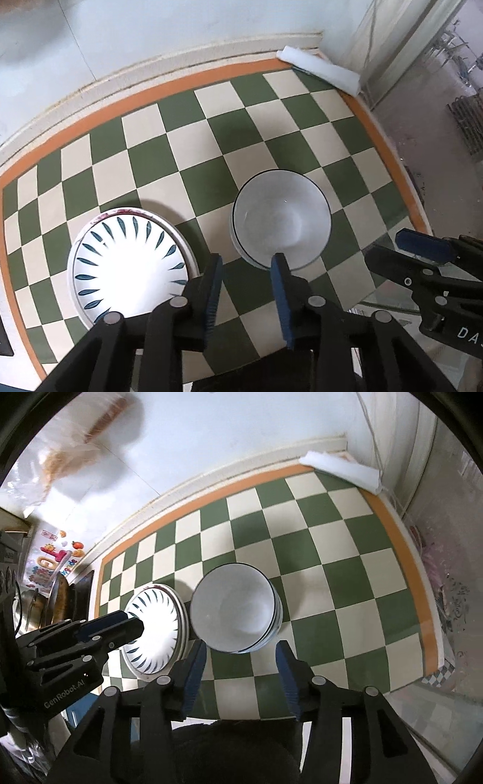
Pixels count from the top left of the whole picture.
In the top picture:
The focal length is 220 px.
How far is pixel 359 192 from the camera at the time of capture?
383mm

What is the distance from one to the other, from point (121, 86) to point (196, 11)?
8.97 inches

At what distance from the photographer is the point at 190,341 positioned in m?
0.064

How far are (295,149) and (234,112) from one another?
13.6 cm

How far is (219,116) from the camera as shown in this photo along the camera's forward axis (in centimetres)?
40.4

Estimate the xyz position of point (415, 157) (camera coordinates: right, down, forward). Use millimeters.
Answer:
(469, -106, 462)

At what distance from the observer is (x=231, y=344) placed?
0.944ft

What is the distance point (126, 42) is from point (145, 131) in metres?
0.195

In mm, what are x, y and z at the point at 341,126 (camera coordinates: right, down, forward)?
(211, -148, 425)

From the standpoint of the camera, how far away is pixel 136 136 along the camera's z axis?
1.242 ft

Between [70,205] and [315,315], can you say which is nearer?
[315,315]

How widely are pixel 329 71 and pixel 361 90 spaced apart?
100 mm

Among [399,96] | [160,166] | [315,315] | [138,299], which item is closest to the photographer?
[315,315]

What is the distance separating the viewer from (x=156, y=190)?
351 millimetres

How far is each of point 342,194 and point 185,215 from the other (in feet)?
0.909

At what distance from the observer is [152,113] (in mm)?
396

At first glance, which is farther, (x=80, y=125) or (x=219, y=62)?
(x=219, y=62)

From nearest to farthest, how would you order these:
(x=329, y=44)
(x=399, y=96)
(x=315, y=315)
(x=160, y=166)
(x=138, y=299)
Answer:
(x=315, y=315), (x=138, y=299), (x=160, y=166), (x=399, y=96), (x=329, y=44)

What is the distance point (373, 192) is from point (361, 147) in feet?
0.330

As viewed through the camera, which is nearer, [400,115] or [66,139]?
[66,139]

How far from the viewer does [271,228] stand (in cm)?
29.8

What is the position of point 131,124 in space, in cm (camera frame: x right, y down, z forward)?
(-21.7, -14.2, 38.6)

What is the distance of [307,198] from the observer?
0.940ft
